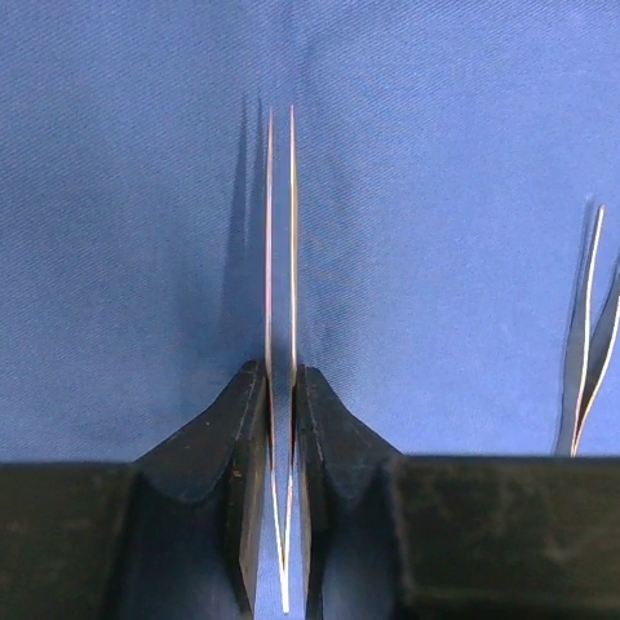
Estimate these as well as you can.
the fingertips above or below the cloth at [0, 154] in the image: below
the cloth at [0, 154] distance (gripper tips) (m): 0.083
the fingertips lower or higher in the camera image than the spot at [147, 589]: higher
